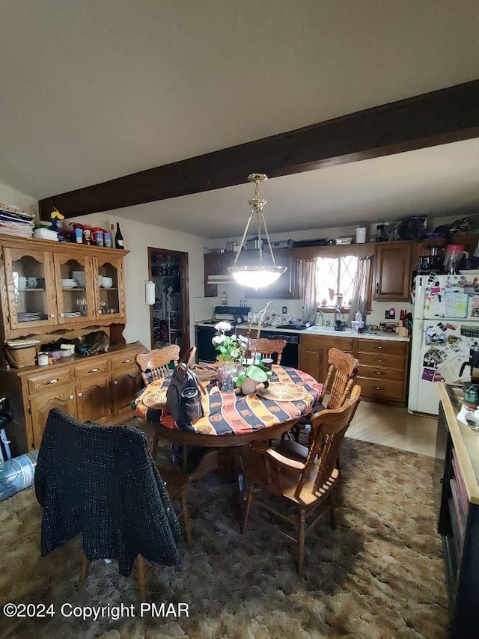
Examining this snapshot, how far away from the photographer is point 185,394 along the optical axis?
1.60 metres

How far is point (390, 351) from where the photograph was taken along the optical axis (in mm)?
3516

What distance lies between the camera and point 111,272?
326 cm

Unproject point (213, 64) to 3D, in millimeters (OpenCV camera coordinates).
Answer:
(-114, -1126, 1266)

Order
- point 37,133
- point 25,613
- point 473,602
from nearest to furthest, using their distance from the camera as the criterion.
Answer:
1. point 473,602
2. point 25,613
3. point 37,133

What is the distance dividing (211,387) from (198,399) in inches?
21.0

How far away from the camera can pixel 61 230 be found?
287cm

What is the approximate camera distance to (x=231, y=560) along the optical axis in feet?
5.13

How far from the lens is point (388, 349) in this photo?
11.6ft

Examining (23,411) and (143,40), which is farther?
(23,411)

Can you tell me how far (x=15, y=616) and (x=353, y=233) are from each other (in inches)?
183

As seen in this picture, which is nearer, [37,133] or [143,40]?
[143,40]

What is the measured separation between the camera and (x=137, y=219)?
370cm

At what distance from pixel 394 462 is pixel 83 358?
298cm

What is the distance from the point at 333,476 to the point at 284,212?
2727mm

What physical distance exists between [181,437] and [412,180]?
2.60 m

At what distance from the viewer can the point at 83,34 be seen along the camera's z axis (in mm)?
1187

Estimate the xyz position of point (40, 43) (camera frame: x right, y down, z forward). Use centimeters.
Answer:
(-86, -120, 124)

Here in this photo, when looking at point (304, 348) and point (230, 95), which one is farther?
point (304, 348)

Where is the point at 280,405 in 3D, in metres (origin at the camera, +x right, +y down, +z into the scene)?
(0.26, 0.55, 1.85)

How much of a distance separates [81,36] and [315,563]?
108 inches

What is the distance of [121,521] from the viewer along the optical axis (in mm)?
1219

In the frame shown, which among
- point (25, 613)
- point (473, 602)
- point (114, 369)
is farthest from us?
point (114, 369)
